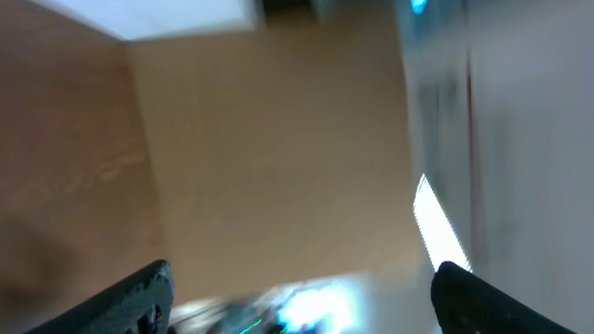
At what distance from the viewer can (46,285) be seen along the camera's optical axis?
19.00 inches

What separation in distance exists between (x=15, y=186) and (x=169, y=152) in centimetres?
45.2

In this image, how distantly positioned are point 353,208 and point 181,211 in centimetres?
52.1

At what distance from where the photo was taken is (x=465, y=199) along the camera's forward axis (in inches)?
68.90

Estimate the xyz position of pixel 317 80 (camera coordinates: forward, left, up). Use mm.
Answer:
(869, -58, 243)

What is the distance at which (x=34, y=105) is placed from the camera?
51.0cm

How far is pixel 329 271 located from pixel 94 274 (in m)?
0.64

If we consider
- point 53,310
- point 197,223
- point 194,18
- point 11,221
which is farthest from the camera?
point 197,223

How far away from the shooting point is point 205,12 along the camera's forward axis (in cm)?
71.5

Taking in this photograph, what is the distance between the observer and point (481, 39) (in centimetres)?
142.0

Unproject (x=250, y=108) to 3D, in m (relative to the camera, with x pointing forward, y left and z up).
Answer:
(0.877, 0.130, 0.167)

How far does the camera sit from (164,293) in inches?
3.66

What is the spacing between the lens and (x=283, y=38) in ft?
2.78

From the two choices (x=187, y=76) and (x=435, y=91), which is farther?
(x=435, y=91)

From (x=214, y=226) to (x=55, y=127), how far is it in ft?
1.64

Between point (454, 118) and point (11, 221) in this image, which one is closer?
point (11, 221)

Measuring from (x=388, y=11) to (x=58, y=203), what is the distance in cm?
88.4

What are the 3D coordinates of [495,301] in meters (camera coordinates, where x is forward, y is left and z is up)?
(0.069, -0.046, -0.031)

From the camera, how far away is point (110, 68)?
769 millimetres

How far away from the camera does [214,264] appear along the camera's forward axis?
3.156 feet

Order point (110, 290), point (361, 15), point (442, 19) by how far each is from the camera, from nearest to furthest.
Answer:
point (110, 290)
point (361, 15)
point (442, 19)

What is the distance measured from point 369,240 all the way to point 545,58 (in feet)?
3.46

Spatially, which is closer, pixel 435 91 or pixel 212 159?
pixel 212 159
